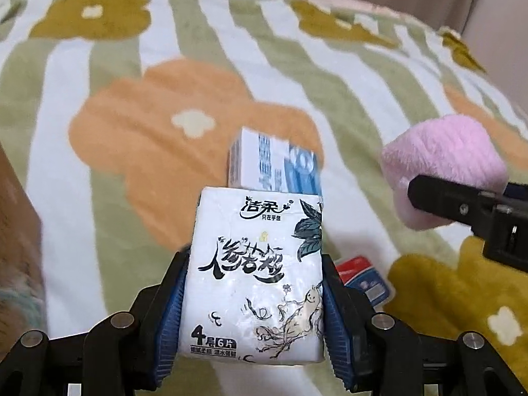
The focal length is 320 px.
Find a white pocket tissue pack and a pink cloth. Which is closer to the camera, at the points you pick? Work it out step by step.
White pocket tissue pack: at (251, 304), depth ≈ 9.5 cm
Pink cloth: at (454, 148), depth ≈ 14.6 cm
Comparison: 9.5 < 14.6
Closer: white pocket tissue pack
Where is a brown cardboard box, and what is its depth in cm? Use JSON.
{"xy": [0, 260], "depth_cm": 12.6}
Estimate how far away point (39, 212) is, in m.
0.227
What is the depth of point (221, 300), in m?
0.095
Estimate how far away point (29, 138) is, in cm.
28.1
